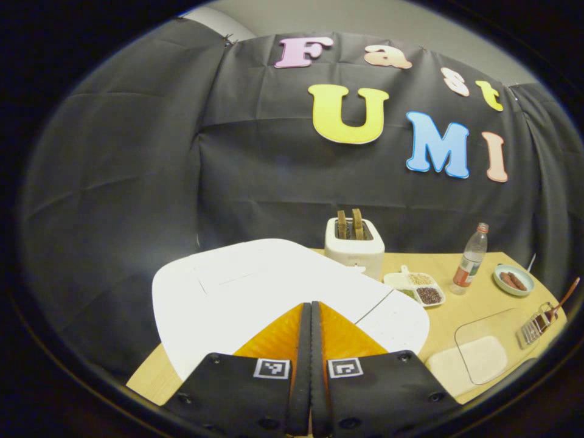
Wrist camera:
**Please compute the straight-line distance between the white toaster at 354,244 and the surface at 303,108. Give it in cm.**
66.1 centimeters

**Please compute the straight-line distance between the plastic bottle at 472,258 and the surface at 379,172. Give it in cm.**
51.1 centimeters

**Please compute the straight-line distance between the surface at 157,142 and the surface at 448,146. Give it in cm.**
124.1 centimeters

